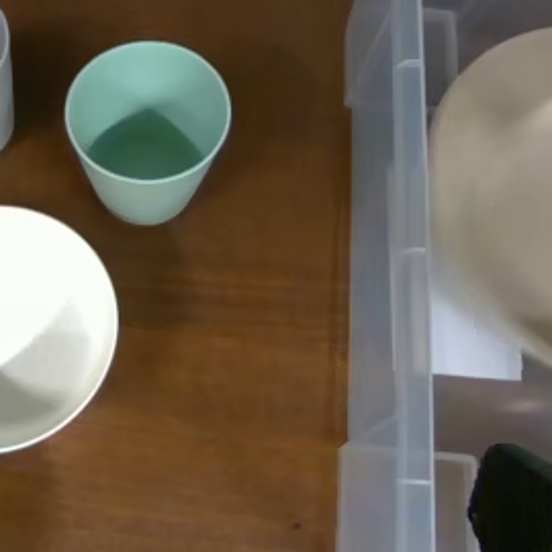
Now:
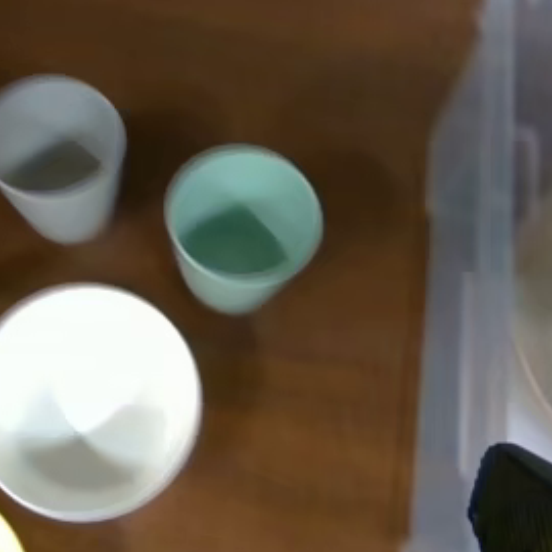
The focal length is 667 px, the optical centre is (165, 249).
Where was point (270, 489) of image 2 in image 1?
[202, 402]
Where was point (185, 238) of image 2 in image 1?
[90, 147]
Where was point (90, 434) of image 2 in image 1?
[8, 366]
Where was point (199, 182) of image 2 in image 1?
[100, 85]
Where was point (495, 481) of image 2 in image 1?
on the gripper
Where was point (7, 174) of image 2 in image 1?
out of view
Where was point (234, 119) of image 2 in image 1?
[138, 20]
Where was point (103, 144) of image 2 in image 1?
out of view
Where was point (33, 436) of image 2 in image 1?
out of view
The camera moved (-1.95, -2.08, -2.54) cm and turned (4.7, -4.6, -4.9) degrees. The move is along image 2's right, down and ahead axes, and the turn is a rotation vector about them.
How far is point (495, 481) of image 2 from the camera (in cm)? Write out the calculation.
Same point in image 1: it moves with the camera, so can't triangulate
Depth ≈ 9.1 cm
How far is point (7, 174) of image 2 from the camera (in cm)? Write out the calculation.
Same point in image 1: out of view, so can't triangulate
Depth ≈ 39.9 cm
